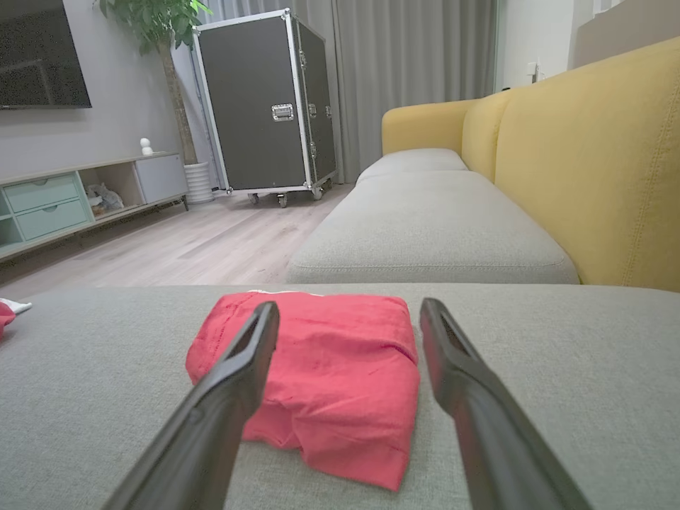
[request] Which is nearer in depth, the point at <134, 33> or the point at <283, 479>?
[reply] the point at <283, 479>
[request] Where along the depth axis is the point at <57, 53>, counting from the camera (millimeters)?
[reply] 2302 millimeters
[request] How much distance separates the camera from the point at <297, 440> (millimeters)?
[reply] 217 millimeters
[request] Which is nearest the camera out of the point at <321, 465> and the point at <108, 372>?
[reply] the point at <321, 465>
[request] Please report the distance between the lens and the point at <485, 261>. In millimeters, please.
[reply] 623 millimeters
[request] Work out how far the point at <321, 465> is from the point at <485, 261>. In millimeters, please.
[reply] 511 millimeters
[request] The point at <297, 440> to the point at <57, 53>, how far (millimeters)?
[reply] 3107 millimeters
